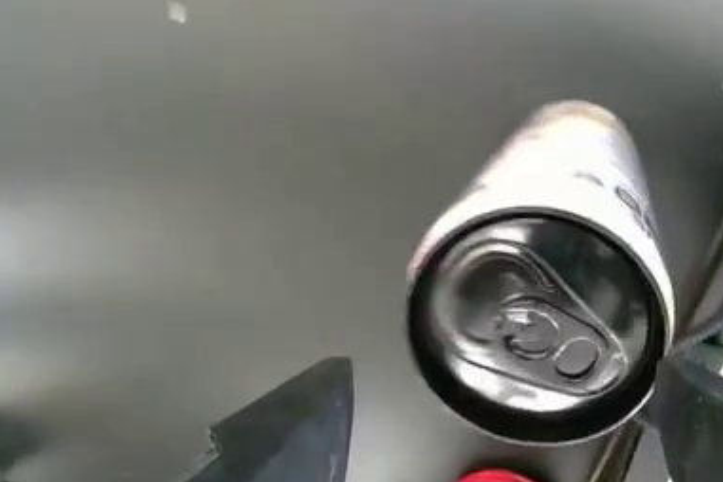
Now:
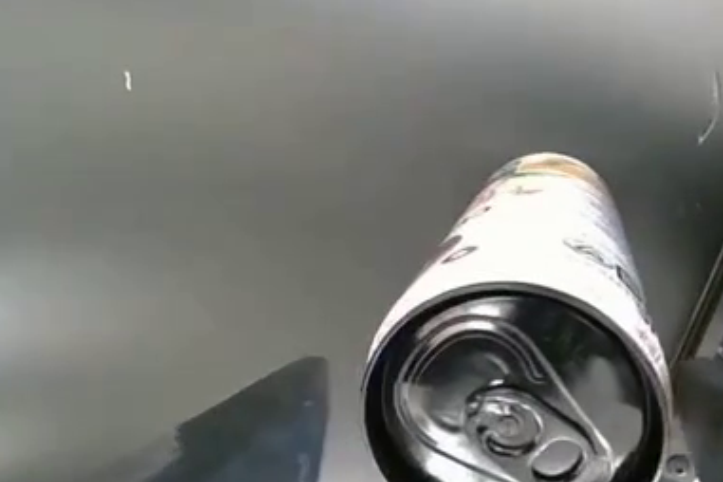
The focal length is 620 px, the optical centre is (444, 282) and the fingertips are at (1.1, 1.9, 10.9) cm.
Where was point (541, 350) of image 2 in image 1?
[554, 268]
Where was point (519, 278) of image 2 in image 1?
[534, 203]
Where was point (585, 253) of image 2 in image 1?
[593, 180]
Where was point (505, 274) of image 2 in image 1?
[523, 200]
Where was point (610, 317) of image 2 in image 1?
[615, 233]
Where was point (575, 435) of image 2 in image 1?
[591, 335]
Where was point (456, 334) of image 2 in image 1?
[480, 256]
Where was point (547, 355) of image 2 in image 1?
[560, 272]
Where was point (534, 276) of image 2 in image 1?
[547, 201]
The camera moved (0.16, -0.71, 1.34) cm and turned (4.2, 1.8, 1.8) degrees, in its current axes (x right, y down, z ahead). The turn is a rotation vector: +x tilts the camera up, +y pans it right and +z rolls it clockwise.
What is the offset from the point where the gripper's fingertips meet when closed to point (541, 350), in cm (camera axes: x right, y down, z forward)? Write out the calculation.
In image 1: (554, 268)
Lens distortion: small
With the camera's turn undone = (554, 268) rotated by (-4.2, -1.8, -1.8) degrees = (534, 310)
Disparity in y = 310 - 350 = -40 px
Pixels from centre = 310 - 282 = 28 px
Depth = (focal length * move down - pixels from centre * move ahead) / disparity = (620 * (-0.71) - 28 * 1.34) / (-40) = (-440.2 - 37.52) / (-40) = -477.72 / (-40) = 11.9 cm
Right of the camera = (x - centre x) * depth / focal length = (541 - 444) * 11.9 / 620 = 1.9 cm
Down from the camera = (y - centre y) * depth / focal length = (350 - 282) * 11.9 / 620 = 1.3 cm
From the fingertips = (right, down, depth) - fingertips = (1.9, 1.3, 11.9) - (1.1, 1.9, 10.9) = (0.8, -0.6, 1.0) cm
If I closed now, would that point be between the fingertips? maybe
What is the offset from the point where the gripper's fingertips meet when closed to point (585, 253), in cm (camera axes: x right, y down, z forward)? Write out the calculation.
In image 1: (593, 180)
Lens distortion: small
With the camera's turn undone = (593, 180) rotated by (-4.2, -1.8, -1.8) degrees = (569, 223)
Disparity in y = 223 - 253 = -30 px
Pixels from centre = 223 - 282 = -59 px
Depth = (focal length * move down - pixels from centre * move ahead) / disparity = (620 * (-0.71) - (-59) * 1.34) / (-30) = (-440.2 - (-79.06)) / (-30) = -361.14 / (-30) = 12.0 cm
Right of the camera = (x - centre x) * depth / focal length = (585 - 444) * 12.0 / 620 = 2.7 cm
Down from the camera = (y - centre y) * depth / focal length = (253 - 282) * 12.0 / 620 = -0.6 cm
From the fingertips = (right, down, depth) - fingertips = (2.7, -0.6, 12.0) - (1.1, 1.9, 10.9) = (1.6, -2.5, 1.1) cm
If I closed now, would that point be between the fingertips? no
